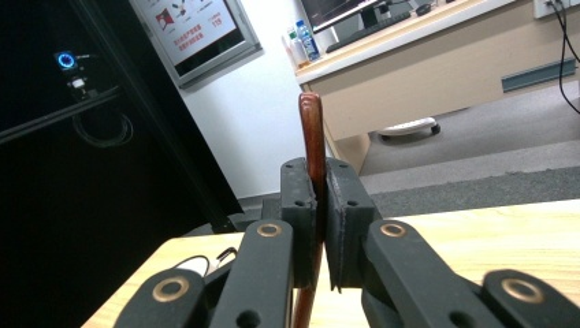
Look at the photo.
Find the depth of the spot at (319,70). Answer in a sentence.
It's roughly 4.6 ft from the lens.

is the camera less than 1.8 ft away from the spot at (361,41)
no

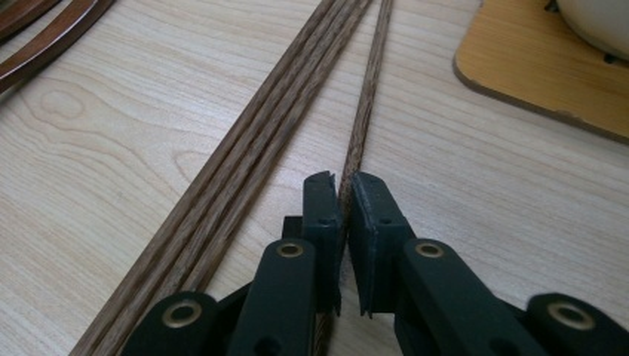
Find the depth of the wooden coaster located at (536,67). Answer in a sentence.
It's roughly 0.4 ft from the lens.

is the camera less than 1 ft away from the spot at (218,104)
yes

